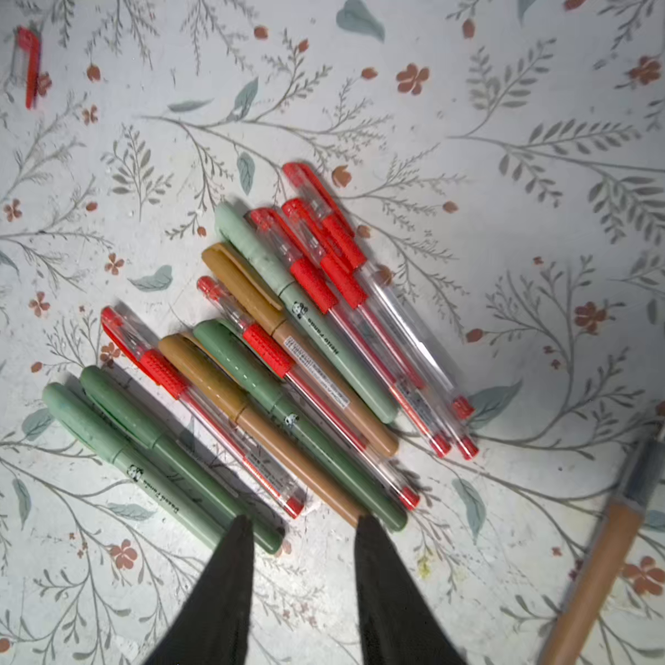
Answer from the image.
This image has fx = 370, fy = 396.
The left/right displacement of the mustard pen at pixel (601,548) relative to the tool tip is 12.3 centimeters right.
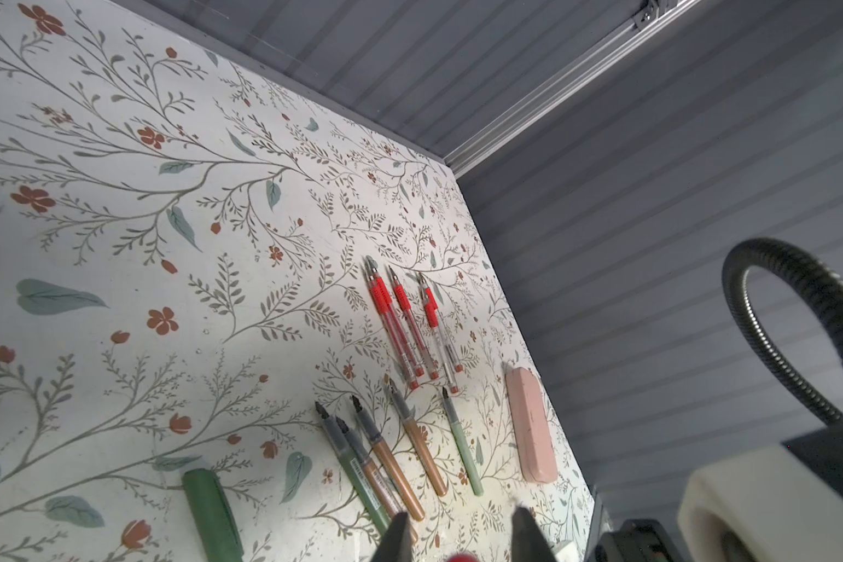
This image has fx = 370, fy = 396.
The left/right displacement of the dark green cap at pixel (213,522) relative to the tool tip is 13.4 centimeters left.
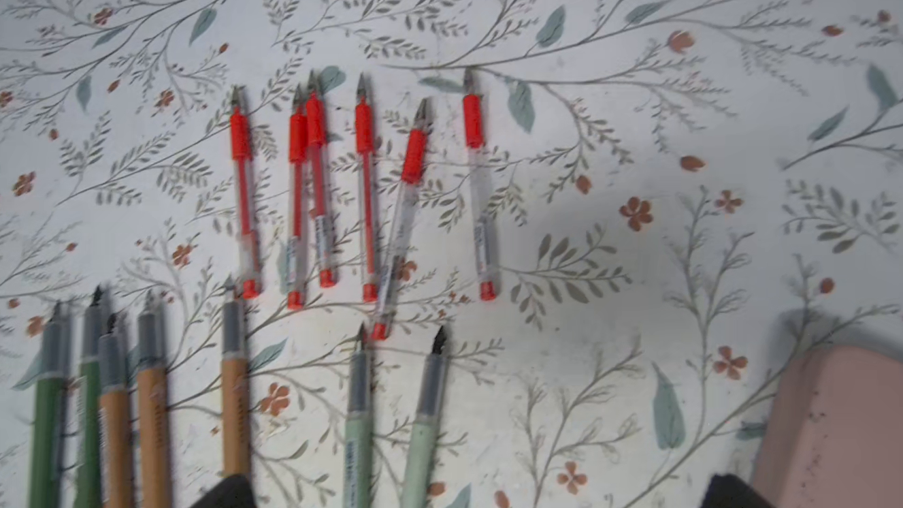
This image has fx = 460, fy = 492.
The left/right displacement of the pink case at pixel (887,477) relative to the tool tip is 14.4 centimeters right.
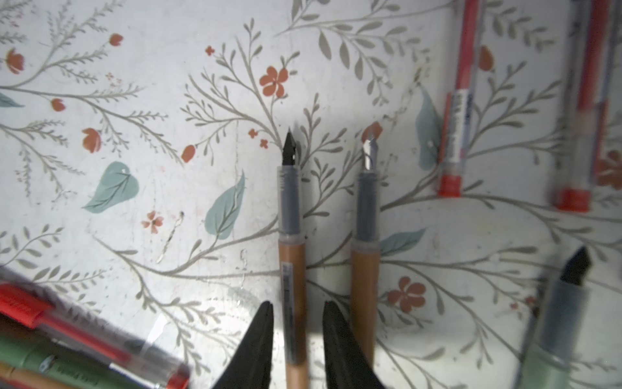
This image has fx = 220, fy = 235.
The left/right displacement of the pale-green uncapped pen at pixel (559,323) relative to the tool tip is 10.0 centimeters right.
